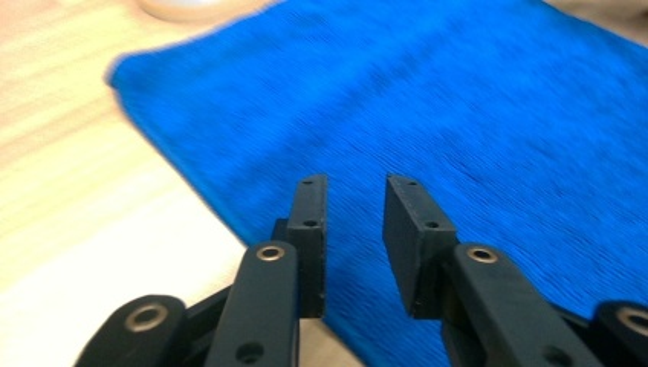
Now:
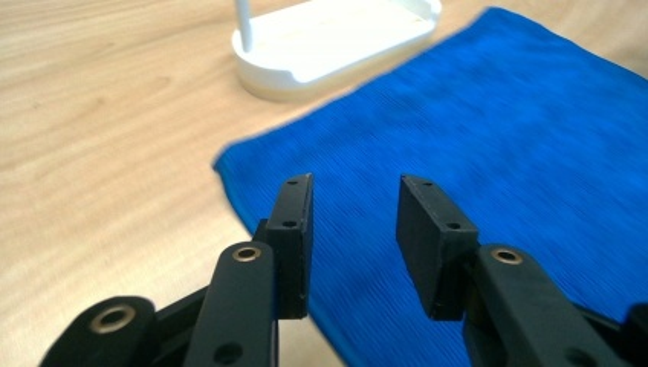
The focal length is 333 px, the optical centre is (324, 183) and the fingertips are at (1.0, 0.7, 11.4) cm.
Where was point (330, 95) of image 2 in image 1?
[237, 14]
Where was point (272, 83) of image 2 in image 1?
[171, 1]
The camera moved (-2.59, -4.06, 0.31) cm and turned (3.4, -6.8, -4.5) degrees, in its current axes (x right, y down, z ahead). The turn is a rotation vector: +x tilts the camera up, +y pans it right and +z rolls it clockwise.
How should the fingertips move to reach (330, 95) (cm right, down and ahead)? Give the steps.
Match in image 1: (237, 14)
Lens distortion: small
With the camera's turn undone = (237, 14) rotated by (-3.4, 6.8, 4.5) degrees = (292, 37)
Parallax in y = 37 - 95 = -58 px
Pixels from centre = 37 - 183 = -146 px
Depth = (focal length · move down - pixels from centre · move ahead) / parallax = (333 · (-4.06) - (-146) · 0.31) / (-58) = (-1351.98 - (-45.26)) / (-58) = -1306.72 / (-58) = 22.5 cm
Right of the camera = (x - centre x) · depth / focal length = (330 - 324) · 22.5 / 333 = 0.4 cm
Down from the camera = (y - centre y) · depth / focal length = (95 - 183) · 22.5 / 333 = -5.9 cm
Offset = (right, down, depth) - fingertips = (0.4, -5.9, 22.5) - (1.0, 0.7, 11.4) = (-0.6, -6.6, 11.1) cm
Between the fingers? no
